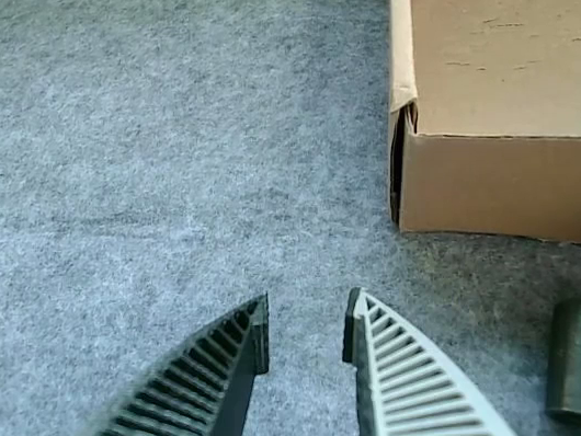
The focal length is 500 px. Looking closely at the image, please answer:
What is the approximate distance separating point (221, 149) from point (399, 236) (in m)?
0.079

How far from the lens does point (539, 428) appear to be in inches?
5.63

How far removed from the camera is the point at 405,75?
13.0cm

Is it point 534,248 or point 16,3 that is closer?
point 534,248

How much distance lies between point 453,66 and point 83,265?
6.30 inches

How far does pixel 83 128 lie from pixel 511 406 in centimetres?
19.2

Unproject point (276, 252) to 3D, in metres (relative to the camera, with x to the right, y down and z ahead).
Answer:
(-0.005, 0.012, 0.178)

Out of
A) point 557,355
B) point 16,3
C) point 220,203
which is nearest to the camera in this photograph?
point 557,355

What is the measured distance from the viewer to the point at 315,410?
0.151 metres

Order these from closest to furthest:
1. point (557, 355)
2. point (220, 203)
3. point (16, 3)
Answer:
1. point (557, 355)
2. point (220, 203)
3. point (16, 3)

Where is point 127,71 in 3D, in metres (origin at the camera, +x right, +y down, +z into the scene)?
(-0.074, -0.066, 0.228)

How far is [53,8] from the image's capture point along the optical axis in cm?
25.5

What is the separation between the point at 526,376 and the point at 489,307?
0.023 meters

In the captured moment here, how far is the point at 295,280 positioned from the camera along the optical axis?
17.2cm

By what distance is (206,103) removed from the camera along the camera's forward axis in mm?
214

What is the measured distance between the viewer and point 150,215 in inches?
7.50

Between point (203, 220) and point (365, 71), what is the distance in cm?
9.4

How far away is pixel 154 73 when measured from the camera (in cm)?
22.6

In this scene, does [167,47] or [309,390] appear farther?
[167,47]

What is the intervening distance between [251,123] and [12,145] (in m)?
0.103

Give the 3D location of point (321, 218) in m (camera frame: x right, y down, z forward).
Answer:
(0.011, 0.000, 0.182)

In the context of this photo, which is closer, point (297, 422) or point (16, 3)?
point (297, 422)

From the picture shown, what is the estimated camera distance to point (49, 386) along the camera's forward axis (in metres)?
0.163
